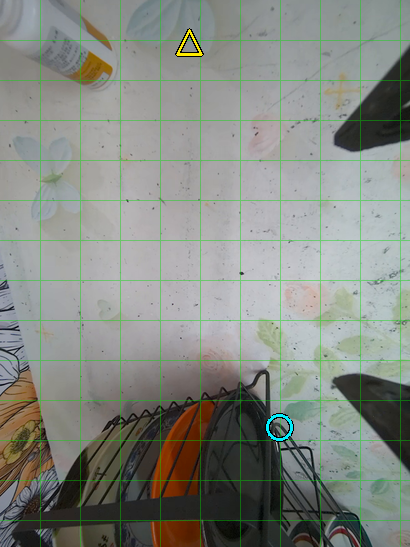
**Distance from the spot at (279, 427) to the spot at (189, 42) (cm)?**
45.4 centimeters

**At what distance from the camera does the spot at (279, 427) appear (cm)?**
32.2 centimeters

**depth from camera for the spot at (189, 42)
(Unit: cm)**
20.3 centimeters

